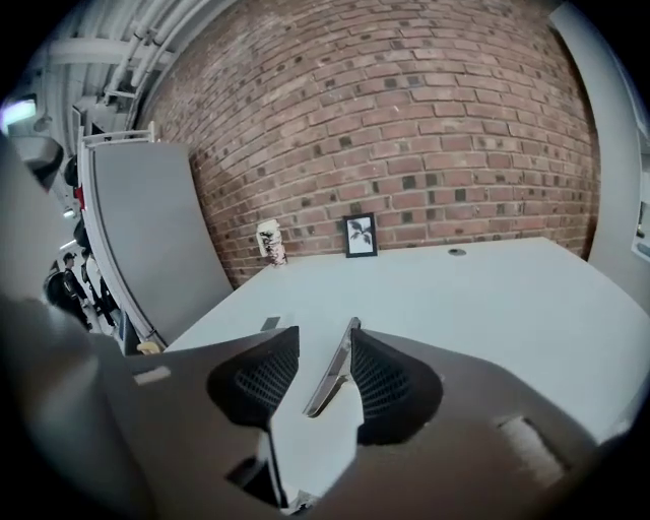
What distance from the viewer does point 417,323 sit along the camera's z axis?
8.82 inches

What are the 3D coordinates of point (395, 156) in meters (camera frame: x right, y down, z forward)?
(0.222, -0.307, 0.405)

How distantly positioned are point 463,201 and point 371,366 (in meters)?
0.581

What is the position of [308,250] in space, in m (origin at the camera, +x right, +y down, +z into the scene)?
(-0.066, -0.023, 0.642)

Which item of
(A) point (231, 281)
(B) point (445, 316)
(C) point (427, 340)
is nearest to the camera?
(C) point (427, 340)

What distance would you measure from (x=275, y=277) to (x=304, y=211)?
26.9 cm

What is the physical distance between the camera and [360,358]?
8.6 cm

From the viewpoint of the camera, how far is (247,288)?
483 mm

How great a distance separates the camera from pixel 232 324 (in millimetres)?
322

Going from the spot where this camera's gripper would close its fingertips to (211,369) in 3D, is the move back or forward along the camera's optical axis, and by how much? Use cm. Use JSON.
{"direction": "back", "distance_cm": 6.6}

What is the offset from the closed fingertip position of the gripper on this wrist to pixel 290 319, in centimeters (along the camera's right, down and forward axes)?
(-6.3, 8.3, 20.3)

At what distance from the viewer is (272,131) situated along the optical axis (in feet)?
1.558

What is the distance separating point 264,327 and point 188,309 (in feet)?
2.025

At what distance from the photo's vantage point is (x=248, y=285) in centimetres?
50.2

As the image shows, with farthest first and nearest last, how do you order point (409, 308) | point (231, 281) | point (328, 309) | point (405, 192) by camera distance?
point (231, 281)
point (405, 192)
point (328, 309)
point (409, 308)

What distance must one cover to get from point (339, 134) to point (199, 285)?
0.897 m

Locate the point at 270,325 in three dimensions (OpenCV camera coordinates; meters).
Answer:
(-0.105, 0.137, 0.279)

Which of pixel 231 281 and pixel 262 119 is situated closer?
pixel 262 119

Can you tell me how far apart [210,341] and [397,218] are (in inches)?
24.79

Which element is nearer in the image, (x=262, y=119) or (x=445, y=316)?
(x=445, y=316)

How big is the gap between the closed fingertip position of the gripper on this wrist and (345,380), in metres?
0.132

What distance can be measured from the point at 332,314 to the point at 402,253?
12.78 inches

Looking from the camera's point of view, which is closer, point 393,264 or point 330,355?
point 330,355

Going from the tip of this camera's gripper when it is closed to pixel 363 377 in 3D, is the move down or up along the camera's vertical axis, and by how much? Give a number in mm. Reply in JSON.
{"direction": "down", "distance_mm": 23}

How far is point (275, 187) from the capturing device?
569 mm

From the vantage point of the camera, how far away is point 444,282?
0.293 m

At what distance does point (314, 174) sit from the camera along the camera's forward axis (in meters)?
0.507
